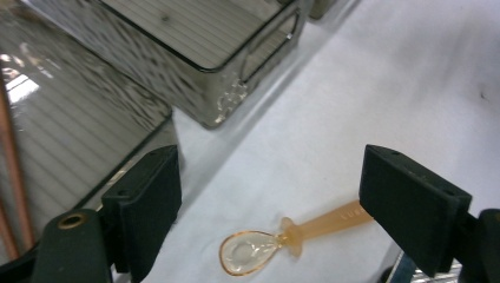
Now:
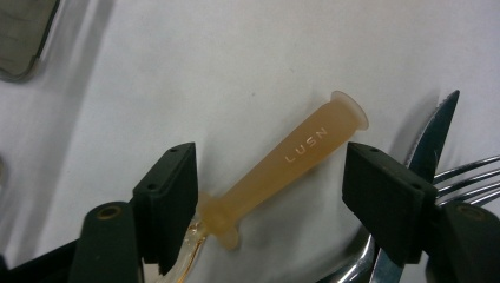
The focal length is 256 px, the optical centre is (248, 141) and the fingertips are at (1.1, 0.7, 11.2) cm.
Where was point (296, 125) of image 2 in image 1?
[346, 202]
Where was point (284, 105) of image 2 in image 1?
[341, 191]
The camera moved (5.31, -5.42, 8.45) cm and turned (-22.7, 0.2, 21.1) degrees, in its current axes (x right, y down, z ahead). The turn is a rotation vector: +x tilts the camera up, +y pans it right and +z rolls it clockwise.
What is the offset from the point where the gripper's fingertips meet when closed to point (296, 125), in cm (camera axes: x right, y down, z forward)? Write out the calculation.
Match in image 1: (346, 202)
Lens distortion: small
With the camera's turn undone = (346, 202) rotated by (22.7, -0.2, -21.1) degrees = (343, 61)
Shift in y = 61 − 125 = -64 px
Pixels from centre = 61 − 141 = -80 px
Depth = (focal length × move down − pixels from centre × move ahead) ÷ shift = (256 × (-5.42) − (-80) × 8.45) ÷ (-64) = (-1387.52 − (-676)) ÷ (-64) = -711.52 ÷ (-64) = 11.1 cm
Right of the camera = (x − centre x) × depth ÷ focal length = (296 − 248) × 11.1 ÷ 256 = 2.1 cm
Down from the camera = (y − centre y) × depth ÷ focal length = (125 − 141) × 11.1 ÷ 256 = -0.7 cm
Offset = (right, down, depth) − fingertips = (2.1, -0.7, 11.1) − (1.1, 0.7, 11.2) = (1.0, -1.4, -0.1) cm
Would closing now pinch that exact spot? maybe
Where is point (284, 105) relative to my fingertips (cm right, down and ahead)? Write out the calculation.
Match in image 1: (341, 191)
Lens distortion: small
With the camera's turn undone = (341, 191) rotated by (22.7, -0.2, -21.1) degrees = (336, 52)
Shift in y = 52 − 105 = -53 px
Pixels from centre = 52 − 141 = -89 px
Depth = (focal length × move down − pixels from centre × move ahead) ÷ shift = (256 × (-5.42) − (-89) × 8.45) ÷ (-53) = (-1387.52 − (-752.05)) ÷ (-53) = -635.47 ÷ (-53) = 12.0 cm
Right of the camera = (x − centre x) × depth ÷ focal length = (284 − 248) × 12.0 ÷ 256 = 1.7 cm
Down from the camera = (y − centre y) × depth ÷ focal length = (105 − 141) × 12.0 ÷ 256 = -1.7 cm
Offset = (right, down, depth) − fingertips = (1.7, -1.7, 12.0) − (1.1, 0.7, 11.2) = (0.6, -2.4, 0.8) cm
Would closing now pinch that exact spot? no
